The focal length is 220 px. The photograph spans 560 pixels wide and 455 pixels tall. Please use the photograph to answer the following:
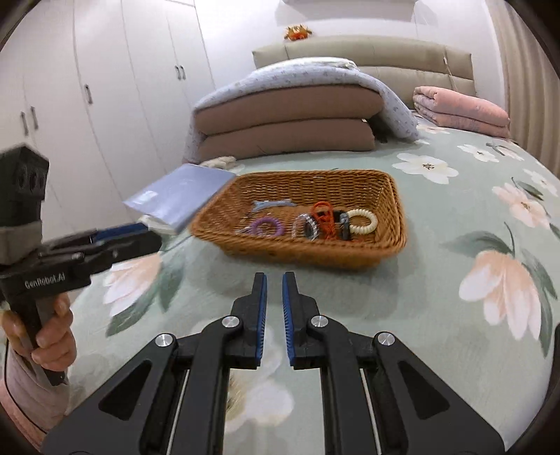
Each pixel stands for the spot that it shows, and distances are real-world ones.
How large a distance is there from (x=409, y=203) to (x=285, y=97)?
48.9cm

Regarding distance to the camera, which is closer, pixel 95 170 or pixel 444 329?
pixel 444 329

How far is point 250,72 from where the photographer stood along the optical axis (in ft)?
5.449

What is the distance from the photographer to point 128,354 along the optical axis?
203 millimetres

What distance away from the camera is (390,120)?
59.0cm

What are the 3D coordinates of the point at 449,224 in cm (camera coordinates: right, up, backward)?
(30.3, 0.0, -28.1)

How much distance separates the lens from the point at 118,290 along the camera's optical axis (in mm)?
307

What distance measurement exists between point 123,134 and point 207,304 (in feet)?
4.196

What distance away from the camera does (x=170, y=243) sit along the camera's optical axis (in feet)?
1.300

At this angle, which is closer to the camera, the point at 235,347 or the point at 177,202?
the point at 235,347

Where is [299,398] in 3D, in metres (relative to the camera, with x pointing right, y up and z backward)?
(0.024, -0.161, -0.151)

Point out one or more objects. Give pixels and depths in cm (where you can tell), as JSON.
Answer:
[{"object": "cream coil ring", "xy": [361, 220]}, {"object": "clear bead bracelet", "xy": [306, 219]}, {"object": "red cord", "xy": [324, 216]}, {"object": "green flower sheet", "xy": [438, 280], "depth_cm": 21.0}, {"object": "dark band", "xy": [341, 224]}, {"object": "light blue blanket", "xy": [308, 72], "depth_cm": 54.3}]

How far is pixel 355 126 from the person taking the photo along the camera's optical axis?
1.948 feet

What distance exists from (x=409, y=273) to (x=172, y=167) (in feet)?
5.241

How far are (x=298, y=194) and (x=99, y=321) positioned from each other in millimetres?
430

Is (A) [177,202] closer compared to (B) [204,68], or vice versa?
(A) [177,202]

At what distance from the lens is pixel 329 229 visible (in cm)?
26.8

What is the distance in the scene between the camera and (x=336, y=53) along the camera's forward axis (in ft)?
4.001
